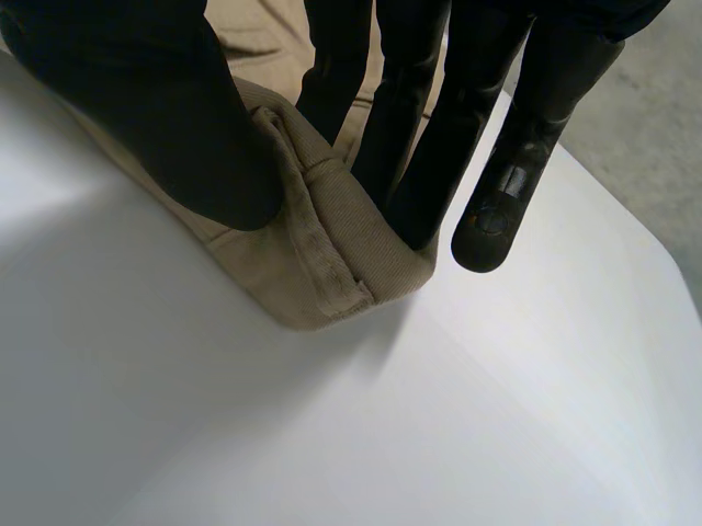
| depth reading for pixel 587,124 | 60 centimetres |
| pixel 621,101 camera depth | 57 centimetres |
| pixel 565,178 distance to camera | 55 centimetres |
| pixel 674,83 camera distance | 54 centimetres |
